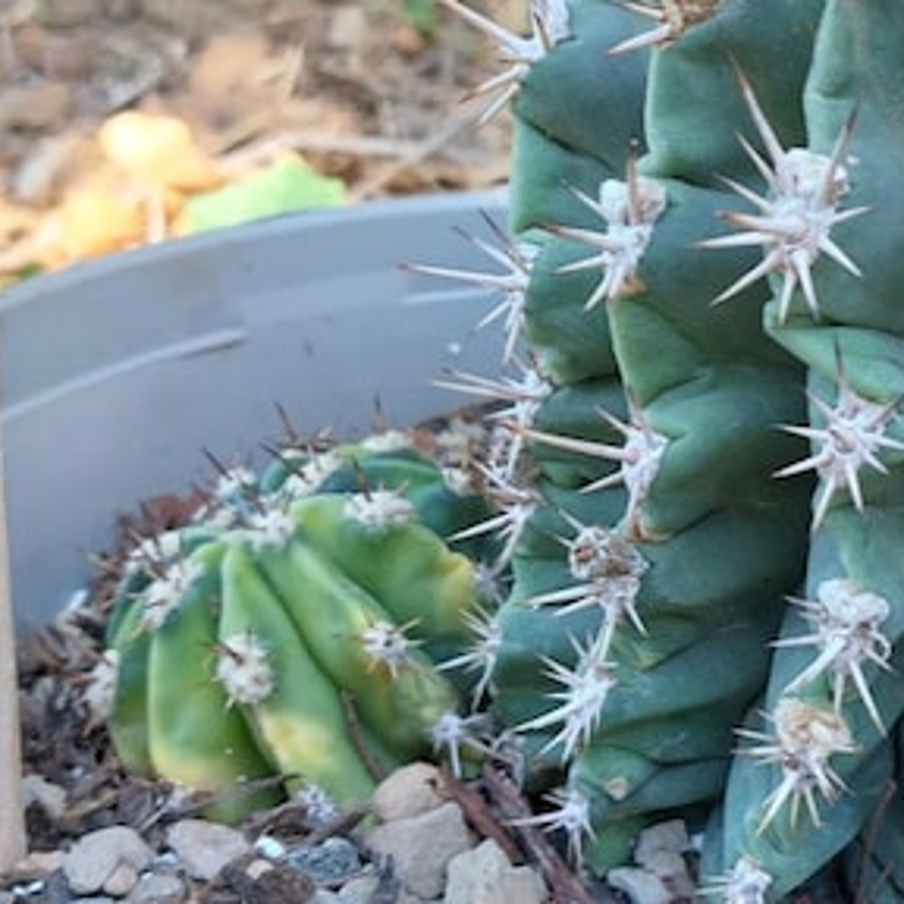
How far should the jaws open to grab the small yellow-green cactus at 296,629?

Edge to edge, the small yellow-green cactus at 296,629 spans 55 millimeters.

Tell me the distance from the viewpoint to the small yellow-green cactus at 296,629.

The small yellow-green cactus at 296,629 sits 406 millimeters from the camera.

